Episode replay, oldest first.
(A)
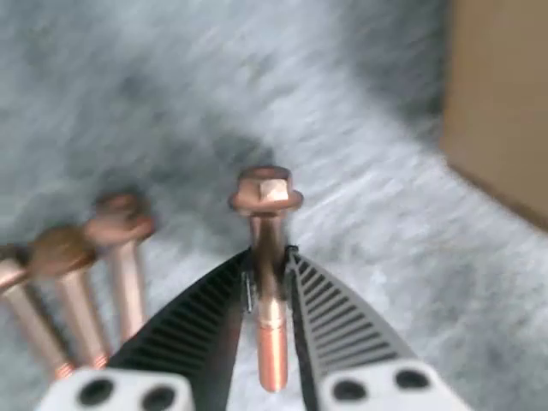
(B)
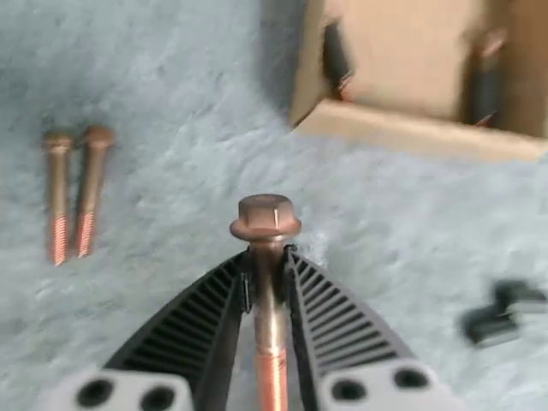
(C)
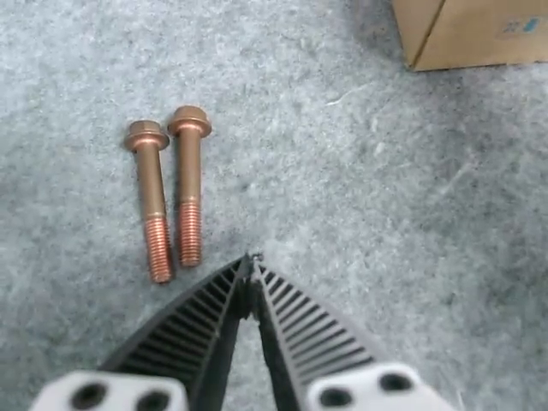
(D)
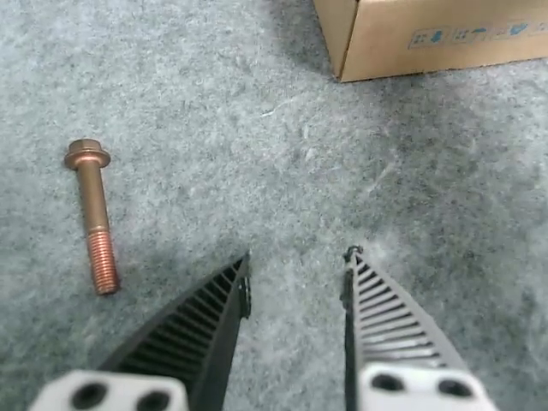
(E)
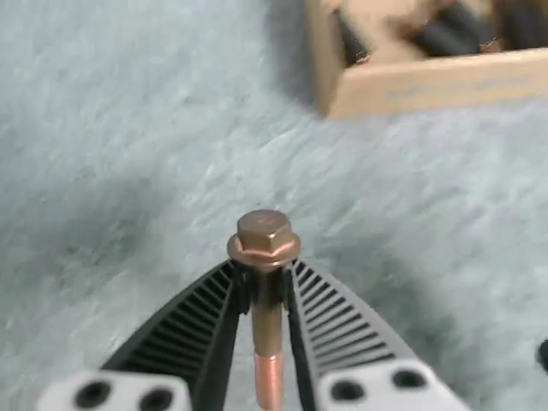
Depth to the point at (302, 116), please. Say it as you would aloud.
ten inches
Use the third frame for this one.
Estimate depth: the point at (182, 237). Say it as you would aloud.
seven inches
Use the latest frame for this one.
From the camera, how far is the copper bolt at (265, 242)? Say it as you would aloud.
five inches
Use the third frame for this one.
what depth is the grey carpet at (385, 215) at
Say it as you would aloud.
seven inches
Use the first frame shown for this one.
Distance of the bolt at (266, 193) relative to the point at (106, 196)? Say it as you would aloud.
two inches
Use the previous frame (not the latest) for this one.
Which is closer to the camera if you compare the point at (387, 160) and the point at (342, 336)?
the point at (342, 336)
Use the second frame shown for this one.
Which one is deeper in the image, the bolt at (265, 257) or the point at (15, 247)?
the point at (15, 247)
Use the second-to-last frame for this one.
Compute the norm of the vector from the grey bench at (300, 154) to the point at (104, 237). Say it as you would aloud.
four inches
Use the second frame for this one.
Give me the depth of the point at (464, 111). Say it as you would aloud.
eleven inches
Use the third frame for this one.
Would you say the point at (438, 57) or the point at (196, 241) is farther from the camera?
the point at (438, 57)
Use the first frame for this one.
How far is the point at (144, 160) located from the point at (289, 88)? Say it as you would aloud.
two inches
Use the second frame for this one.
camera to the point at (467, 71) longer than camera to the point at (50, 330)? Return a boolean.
true
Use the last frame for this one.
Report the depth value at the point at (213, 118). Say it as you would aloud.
ten inches
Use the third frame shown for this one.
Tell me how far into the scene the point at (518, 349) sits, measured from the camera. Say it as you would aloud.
six inches
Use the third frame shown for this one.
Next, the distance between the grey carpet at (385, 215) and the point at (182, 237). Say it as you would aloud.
four inches
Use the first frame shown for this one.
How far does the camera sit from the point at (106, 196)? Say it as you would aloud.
five inches
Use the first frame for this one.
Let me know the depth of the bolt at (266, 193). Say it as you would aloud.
four inches
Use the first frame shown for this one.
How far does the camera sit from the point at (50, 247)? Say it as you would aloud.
four inches
